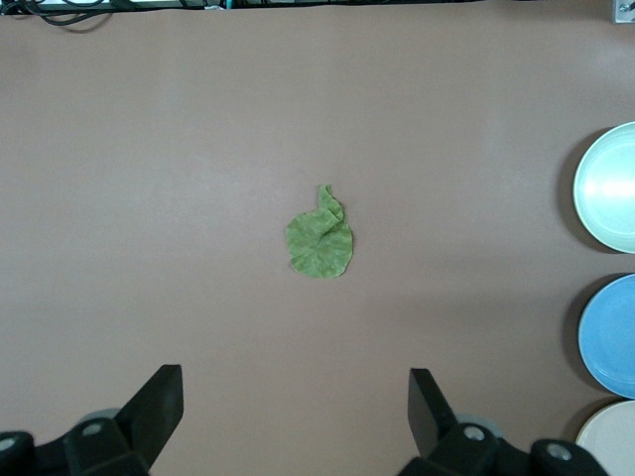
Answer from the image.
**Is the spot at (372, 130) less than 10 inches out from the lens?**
no

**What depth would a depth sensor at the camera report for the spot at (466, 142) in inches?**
Depth: 23.8 inches.

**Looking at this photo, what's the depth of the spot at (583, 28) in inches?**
Depth: 23.1 inches.

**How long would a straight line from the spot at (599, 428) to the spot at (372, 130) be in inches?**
Somewhere around 23.5 inches.

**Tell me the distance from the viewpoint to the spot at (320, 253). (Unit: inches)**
It's about 24.4 inches away.

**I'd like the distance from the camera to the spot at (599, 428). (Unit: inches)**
Around 23.9 inches.

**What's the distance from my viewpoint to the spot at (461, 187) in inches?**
It's 23.9 inches away.

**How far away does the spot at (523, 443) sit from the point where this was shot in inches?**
Roughly 24.6 inches.

